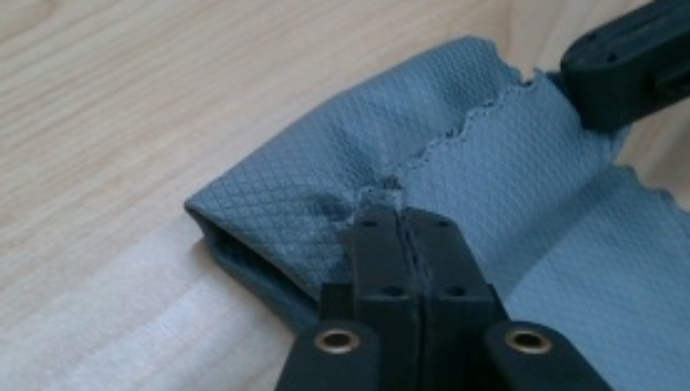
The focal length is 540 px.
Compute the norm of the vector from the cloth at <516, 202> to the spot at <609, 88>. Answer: Estimated: 4.4 centimetres.
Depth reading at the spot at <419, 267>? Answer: It's roughly 8.8 centimetres from the lens.
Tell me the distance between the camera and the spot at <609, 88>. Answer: 14.5 centimetres from the camera.
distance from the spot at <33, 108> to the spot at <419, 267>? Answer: That's roughly 13.1 centimetres.
